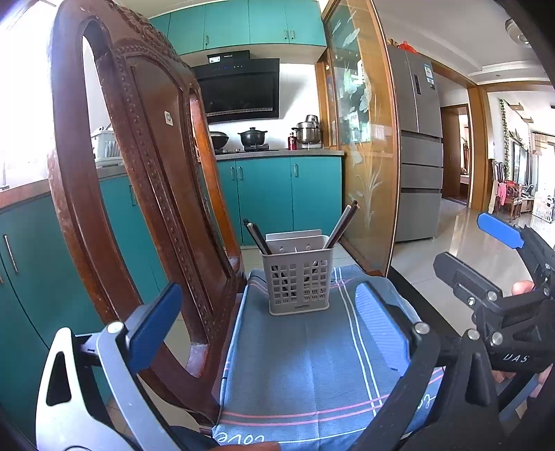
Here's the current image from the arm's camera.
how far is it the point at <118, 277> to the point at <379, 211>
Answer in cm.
126.8
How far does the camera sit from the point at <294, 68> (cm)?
178.9
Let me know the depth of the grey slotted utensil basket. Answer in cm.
41.3
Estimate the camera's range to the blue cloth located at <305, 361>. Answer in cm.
30.9
